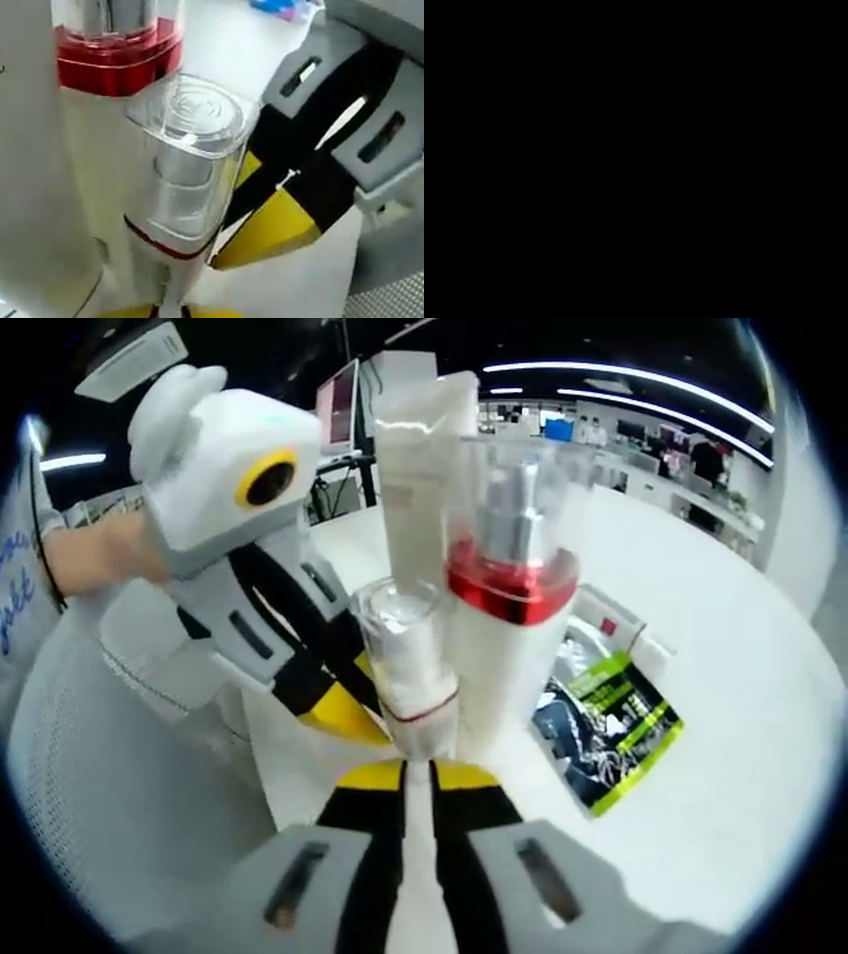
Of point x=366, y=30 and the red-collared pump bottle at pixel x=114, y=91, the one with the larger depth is point x=366, y=30.
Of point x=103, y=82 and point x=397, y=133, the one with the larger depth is point x=397, y=133.
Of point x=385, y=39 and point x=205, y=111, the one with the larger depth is point x=385, y=39.
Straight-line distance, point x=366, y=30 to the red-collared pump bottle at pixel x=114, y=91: four inches.
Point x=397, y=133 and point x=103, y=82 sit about four inches from each other.
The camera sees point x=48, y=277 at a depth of three inches.
